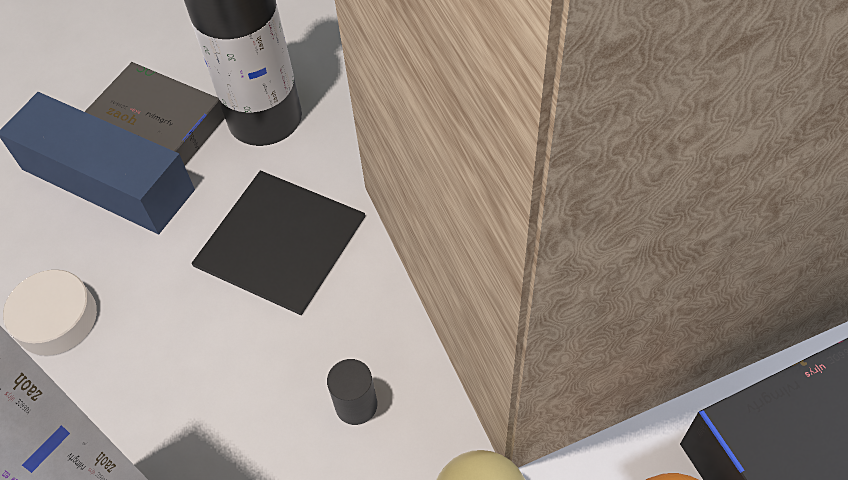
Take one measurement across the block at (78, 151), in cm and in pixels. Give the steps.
Actual size ≈ 14.3 cm
Opposite edges: (10, 119), (185, 201)
Apparent size = sqrt((185 - 10)^2 + (201 - 119)^2) = 193 px
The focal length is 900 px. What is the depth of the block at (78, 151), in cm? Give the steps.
Distance from the camera = focal length * actual size / apparent size = 900 * 14.3 / 193 = 66.7 cm
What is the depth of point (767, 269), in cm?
45.9
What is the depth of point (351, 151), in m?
0.698
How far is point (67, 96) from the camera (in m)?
0.741
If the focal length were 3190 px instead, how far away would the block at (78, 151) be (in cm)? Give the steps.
Distance from the camera = focal length * actual size / apparent size = 3190 * 14.3 / 193 = 236.4 cm
